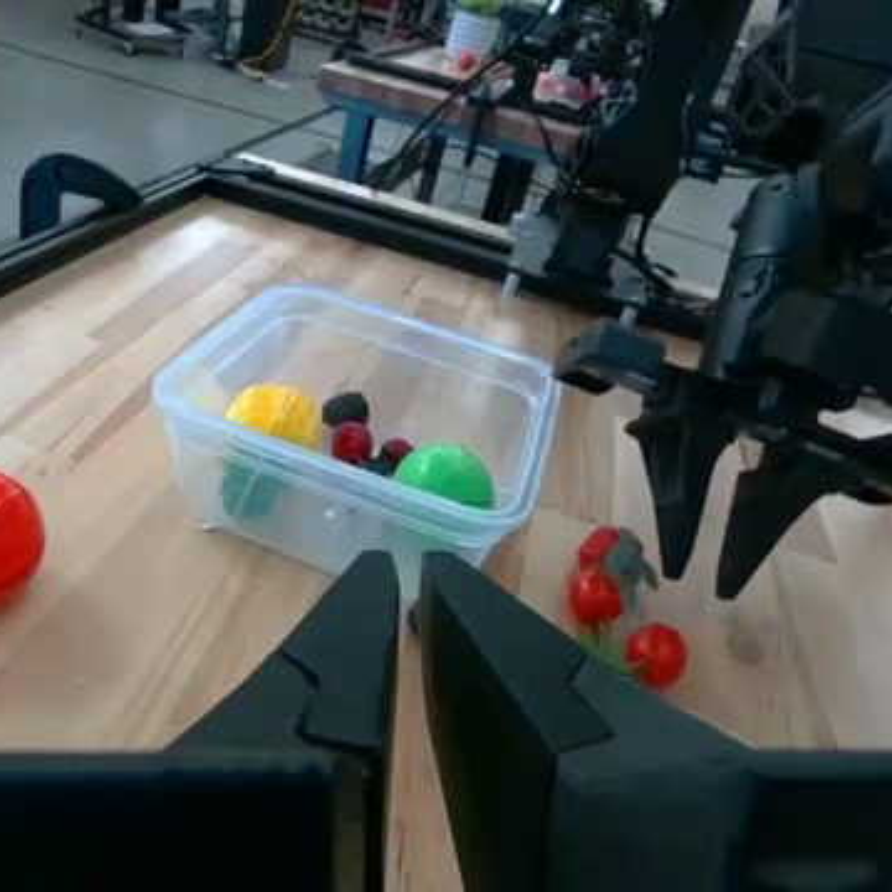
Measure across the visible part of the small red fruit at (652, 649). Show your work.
Actual size ≈ 2.6 cm
Edges: (635, 633), (681, 678)
Size in the image = √((681 − 635)² + (678 − 633)²) = 64 px
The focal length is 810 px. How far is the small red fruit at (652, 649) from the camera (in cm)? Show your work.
Depth = focal length × actual size / size in the image = 810 × 2.6 / 64 = 32.9 cm
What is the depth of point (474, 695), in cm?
7.8
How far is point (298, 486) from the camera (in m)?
0.329
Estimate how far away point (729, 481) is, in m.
0.507
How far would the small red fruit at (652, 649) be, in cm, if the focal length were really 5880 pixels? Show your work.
Depth = focal length × actual size / size in the image = 5880 × 2.6 / 64 = 238.9 cm
